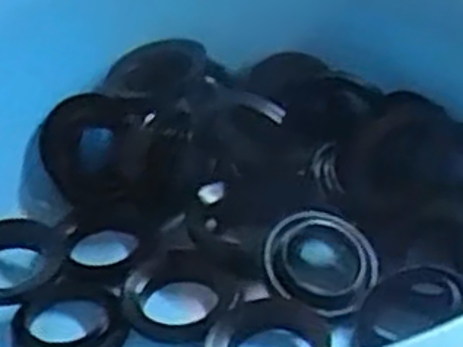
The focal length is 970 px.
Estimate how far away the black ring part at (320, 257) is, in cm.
49.8
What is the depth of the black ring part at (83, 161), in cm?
56.7
